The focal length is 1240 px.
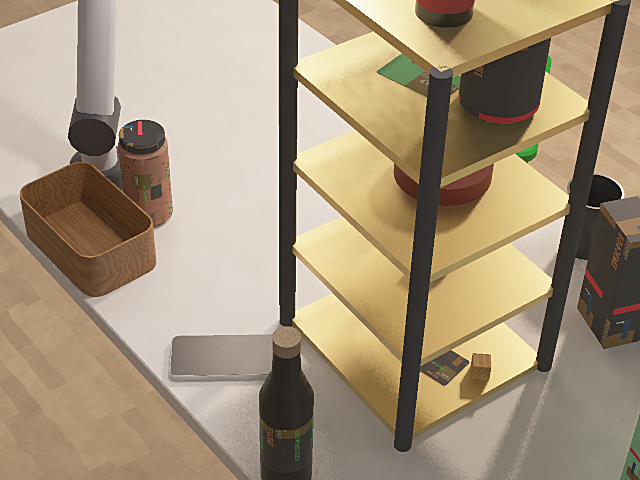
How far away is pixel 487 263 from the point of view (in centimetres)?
150.4

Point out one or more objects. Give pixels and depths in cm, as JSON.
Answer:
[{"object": "jar", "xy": [146, 168], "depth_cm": 167.6}, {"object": "bottle", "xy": [286, 412], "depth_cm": 132.5}]

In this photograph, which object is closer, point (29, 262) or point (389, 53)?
point (389, 53)

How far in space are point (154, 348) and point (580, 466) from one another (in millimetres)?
548

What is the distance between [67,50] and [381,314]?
0.906 metres

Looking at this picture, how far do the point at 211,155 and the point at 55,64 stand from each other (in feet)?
1.181

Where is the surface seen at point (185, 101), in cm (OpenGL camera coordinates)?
(-21.5, 22.1, -197.9)

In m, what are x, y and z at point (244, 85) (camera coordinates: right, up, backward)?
(-0.123, 0.251, -2.015)

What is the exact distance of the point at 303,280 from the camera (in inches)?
66.17

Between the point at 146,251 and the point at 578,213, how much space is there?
1.936ft

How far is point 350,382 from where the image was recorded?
5.026 feet

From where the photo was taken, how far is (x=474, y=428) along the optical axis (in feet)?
4.910

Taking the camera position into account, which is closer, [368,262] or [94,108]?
[368,262]

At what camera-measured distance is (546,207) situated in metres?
1.383

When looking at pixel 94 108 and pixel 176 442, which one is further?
pixel 176 442

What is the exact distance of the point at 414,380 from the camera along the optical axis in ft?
4.539

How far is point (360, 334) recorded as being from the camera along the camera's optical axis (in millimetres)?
1592

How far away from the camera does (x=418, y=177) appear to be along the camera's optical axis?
3.993ft
